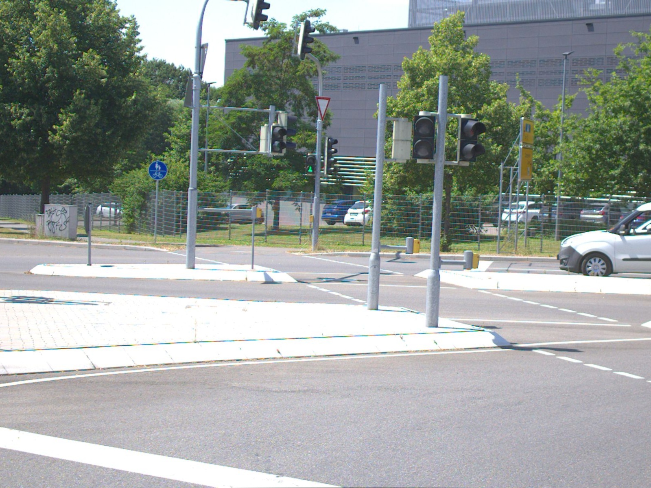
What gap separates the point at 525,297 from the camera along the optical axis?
82.7 feet

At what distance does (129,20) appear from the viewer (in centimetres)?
5206

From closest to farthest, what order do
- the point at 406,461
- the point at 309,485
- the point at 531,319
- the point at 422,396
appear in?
the point at 309,485 < the point at 406,461 < the point at 422,396 < the point at 531,319

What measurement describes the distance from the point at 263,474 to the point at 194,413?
92.2 inches

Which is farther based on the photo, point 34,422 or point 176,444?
point 34,422

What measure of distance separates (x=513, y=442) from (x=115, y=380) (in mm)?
3882

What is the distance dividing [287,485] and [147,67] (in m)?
48.1

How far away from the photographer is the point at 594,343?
18.0m

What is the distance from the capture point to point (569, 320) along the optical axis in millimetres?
21211

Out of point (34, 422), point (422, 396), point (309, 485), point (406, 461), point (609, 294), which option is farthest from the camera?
point (609, 294)

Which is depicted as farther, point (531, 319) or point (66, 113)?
point (66, 113)

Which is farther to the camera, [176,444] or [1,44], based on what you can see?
[1,44]

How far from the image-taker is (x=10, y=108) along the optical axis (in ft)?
163

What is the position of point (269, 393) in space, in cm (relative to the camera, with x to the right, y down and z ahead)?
(-47, 125, 1183)

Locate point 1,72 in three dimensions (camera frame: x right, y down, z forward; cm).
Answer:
(-1170, -616, 5044)

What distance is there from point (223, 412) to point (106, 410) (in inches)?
34.6

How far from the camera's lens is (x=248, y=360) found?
1417cm

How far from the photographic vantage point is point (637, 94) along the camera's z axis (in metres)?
49.1

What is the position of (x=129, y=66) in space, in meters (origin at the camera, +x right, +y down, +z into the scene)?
(-7.51, -6.75, 53.47)

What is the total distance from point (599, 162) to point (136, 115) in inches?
666

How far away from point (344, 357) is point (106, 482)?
7566mm

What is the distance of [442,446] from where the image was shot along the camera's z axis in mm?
9486

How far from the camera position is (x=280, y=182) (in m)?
62.5
